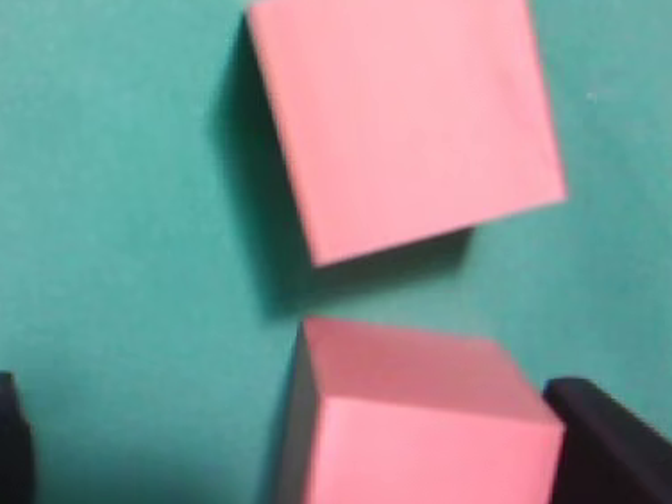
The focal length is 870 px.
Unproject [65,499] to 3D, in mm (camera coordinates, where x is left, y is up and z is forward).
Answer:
(42, -38, 137)

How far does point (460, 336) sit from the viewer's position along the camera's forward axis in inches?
5.36

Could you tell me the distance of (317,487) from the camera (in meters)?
0.109

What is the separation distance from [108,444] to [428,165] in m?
0.070

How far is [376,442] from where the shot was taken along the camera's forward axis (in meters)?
0.108

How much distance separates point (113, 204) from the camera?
12.6cm

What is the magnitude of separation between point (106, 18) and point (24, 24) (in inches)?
0.45

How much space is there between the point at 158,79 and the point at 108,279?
0.100 ft

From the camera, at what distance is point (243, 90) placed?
123 millimetres

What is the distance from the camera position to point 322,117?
0.318ft

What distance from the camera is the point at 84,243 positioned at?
127 mm

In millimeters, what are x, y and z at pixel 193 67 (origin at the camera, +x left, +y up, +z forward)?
(20, 26, 122)

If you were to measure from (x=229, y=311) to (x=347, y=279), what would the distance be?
0.060ft

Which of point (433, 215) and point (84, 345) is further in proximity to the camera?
point (84, 345)

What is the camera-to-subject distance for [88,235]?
0.416 feet

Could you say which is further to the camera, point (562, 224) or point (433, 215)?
point (562, 224)

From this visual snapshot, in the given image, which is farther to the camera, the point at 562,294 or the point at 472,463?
the point at 562,294
